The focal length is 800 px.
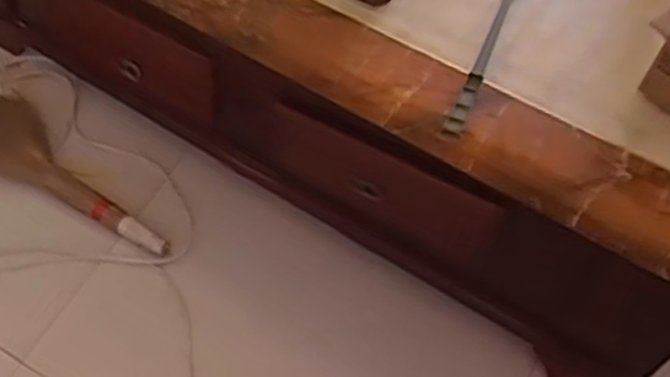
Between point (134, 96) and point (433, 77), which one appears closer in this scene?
point (433, 77)

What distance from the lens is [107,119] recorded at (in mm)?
1625

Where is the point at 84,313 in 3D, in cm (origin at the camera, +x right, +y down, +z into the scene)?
(-45.6, 22.9, 139.5)

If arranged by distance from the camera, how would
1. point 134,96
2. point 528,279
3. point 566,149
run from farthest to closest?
1. point 134,96
2. point 528,279
3. point 566,149

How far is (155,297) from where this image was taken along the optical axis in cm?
141.9

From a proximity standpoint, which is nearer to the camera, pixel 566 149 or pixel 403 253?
pixel 566 149

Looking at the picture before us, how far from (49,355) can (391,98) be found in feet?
2.457

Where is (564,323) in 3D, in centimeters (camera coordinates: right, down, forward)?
(33.9, 20.6, 129.5)

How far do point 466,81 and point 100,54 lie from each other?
0.707 meters

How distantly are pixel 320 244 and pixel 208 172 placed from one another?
0.862ft

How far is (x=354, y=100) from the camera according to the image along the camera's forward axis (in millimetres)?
1187

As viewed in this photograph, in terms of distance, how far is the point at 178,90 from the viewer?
4.769 ft

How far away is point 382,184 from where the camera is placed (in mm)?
1311

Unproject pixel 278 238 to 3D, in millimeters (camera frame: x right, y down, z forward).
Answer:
(-118, 101, 1600)

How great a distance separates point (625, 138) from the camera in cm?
117.6

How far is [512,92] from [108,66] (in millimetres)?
753

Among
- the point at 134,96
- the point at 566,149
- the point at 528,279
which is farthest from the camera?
the point at 134,96

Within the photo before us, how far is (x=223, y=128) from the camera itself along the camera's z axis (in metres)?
1.472

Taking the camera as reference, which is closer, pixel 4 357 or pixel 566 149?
pixel 566 149

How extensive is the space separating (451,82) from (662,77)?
10.43 inches

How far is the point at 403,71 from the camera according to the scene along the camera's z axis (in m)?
1.202

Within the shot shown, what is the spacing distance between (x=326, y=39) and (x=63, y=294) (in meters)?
0.667

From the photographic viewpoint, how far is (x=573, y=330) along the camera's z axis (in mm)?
1289
